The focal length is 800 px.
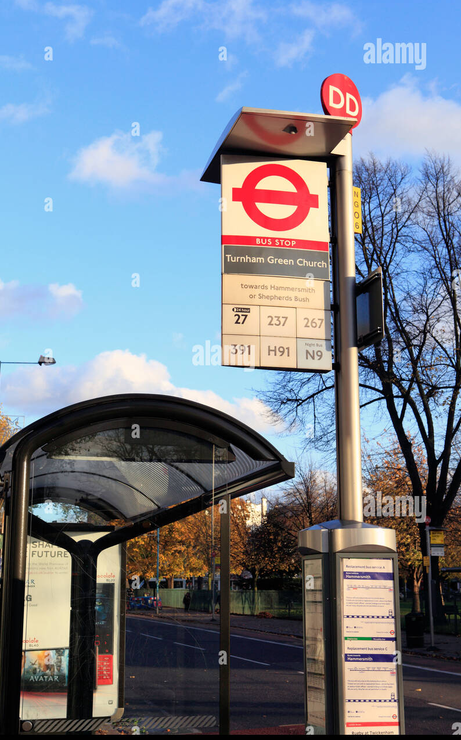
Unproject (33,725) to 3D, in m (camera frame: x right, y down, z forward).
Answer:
(-1.51, 2.73, 6.07)

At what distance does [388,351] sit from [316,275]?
22014mm

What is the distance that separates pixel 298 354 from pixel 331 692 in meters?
2.49

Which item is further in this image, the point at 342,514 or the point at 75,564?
the point at 75,564

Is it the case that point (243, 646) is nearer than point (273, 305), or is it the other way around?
point (273, 305)

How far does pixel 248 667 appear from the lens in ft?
62.4

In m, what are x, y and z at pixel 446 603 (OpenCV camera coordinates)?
(9.80, 10.62, 36.23)

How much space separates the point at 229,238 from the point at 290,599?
116 feet

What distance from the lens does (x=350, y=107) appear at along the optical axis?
22.7ft

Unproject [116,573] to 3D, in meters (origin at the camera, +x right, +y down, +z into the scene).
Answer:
(-1.10, 1.95, 7.64)

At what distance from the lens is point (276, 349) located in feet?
20.7

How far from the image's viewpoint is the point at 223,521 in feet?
23.6

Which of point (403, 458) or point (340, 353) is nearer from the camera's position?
point (340, 353)

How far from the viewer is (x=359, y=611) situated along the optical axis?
5481mm

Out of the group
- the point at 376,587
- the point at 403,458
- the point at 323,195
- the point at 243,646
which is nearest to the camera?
the point at 376,587

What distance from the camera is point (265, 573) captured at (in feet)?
159

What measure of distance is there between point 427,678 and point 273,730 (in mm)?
7718

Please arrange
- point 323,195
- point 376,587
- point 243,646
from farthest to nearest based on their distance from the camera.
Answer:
point 243,646
point 323,195
point 376,587

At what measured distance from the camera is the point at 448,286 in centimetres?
2784

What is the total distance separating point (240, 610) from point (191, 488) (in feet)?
123

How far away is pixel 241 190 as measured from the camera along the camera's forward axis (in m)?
6.53

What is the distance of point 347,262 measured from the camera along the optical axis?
650 cm

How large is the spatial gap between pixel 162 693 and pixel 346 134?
5031 mm
